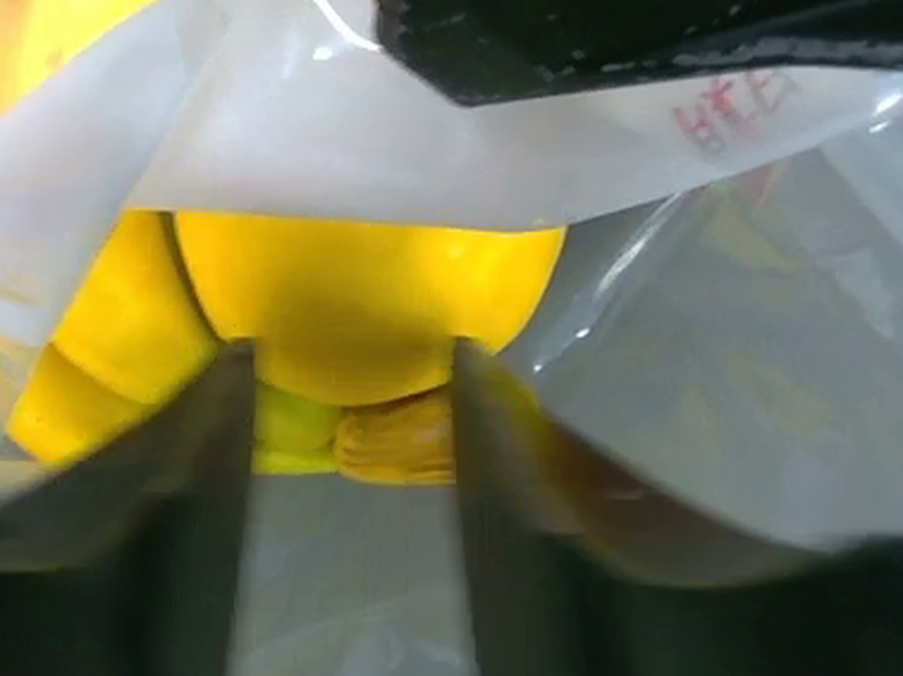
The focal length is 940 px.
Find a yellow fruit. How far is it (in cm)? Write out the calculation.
Pixel: (357, 309)
Endpoints: (204, 305), (526, 321)
Size in the image = sqrt((526 - 204)**2 + (321 - 305)**2) = 322 px
Real size ~ 5.3 cm
Depth = focal length * real size / size in the image = 940 * 5.3 / 322 = 15.5 cm
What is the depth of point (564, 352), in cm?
23.6
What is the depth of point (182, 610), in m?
0.088
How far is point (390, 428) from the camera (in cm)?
15.6
